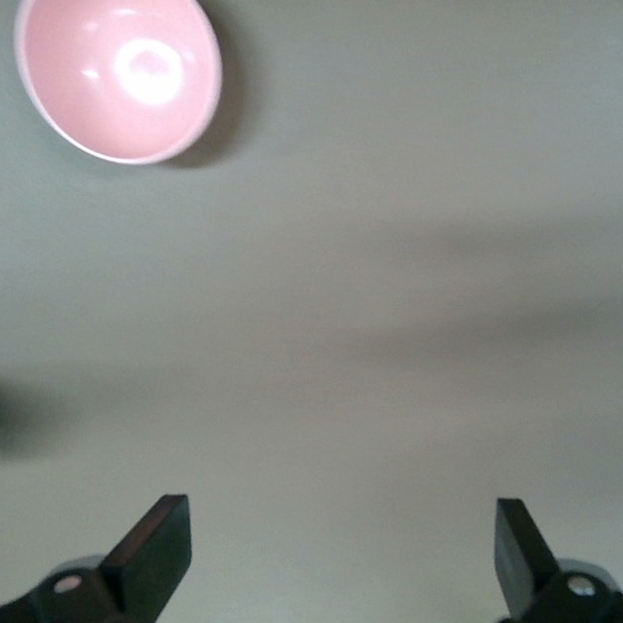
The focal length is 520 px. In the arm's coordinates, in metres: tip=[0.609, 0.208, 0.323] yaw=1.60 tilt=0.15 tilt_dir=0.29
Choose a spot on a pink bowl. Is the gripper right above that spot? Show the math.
Pink bowl: at (118, 71)
Going straight down, the gripper lands at: (352, 293)
Error right in the image ≈ -0.180 m
Error up in the image ≈ 0.185 m
Image right, in the arm's axes = (cos(yaw), sin(yaw)) = (cos(1.60), sin(1.60)) = (-0.029, 1.000)
Image up, in the arm's axes = (-sin(yaw), cos(yaw)) = (-1.000, -0.029)
Move = error right · image right + error up · image up = -0.180 · (-0.029, 1.000) + 0.185 · (-1.000, -0.029) = (-0.180, -0.185) m
Target = tip + move = (0.609, 0.208) + (-0.180, -0.185) = (0.429, 0.023) m
Distance to move = √((-0.180)² + (-0.185)²) = 0.258 m
Lined up (within 0.02 m)? 0.258 ≥ 0.02, so no
